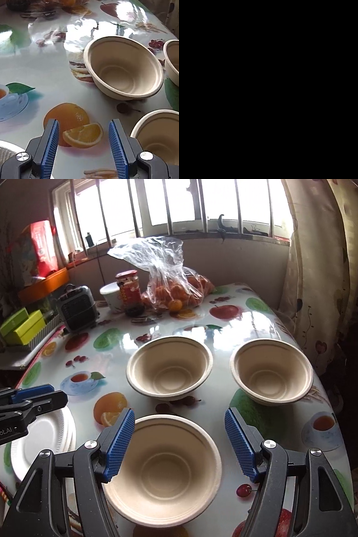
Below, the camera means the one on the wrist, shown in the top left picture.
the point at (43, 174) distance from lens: 74 mm.
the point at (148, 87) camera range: 264 mm.
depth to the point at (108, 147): 224 mm.
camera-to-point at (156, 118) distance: 221 mm.
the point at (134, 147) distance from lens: 87 mm.
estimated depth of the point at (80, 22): 384 mm.
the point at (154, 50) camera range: 380 mm.
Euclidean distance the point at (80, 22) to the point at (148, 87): 228 mm.
